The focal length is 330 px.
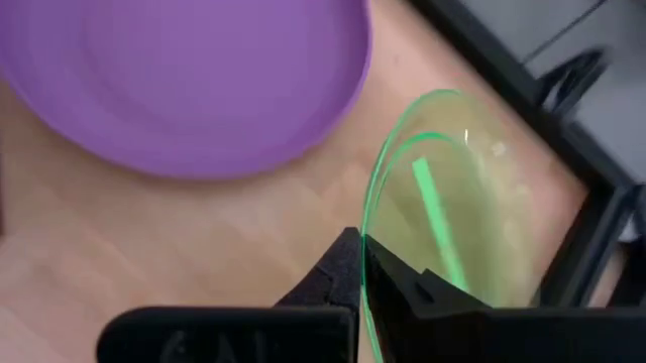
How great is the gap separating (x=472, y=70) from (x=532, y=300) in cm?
15.7

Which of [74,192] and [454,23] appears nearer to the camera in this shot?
[74,192]

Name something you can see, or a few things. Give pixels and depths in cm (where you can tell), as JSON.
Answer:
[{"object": "lime-green plate", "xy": [455, 192]}, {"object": "purple plate", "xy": [182, 82], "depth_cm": 17.4}]

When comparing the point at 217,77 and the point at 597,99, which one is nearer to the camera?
the point at 217,77

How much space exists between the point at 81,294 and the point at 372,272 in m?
0.141

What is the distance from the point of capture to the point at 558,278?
21.1 cm

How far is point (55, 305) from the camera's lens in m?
0.144

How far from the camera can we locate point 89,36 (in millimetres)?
164

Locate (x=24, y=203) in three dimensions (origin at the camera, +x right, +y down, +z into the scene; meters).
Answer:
(-0.137, 0.009, 0.148)

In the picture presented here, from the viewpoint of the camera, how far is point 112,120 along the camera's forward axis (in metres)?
0.155

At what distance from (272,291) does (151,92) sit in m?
0.121

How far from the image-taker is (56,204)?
151 mm

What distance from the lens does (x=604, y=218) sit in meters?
0.227

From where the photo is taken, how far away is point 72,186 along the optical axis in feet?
0.506

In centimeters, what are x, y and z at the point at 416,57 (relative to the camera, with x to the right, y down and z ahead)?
(6.2, -8.4, 21.9)

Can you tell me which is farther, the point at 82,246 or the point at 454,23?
the point at 454,23

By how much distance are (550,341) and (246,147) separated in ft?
0.502

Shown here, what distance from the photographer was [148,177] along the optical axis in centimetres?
16.4
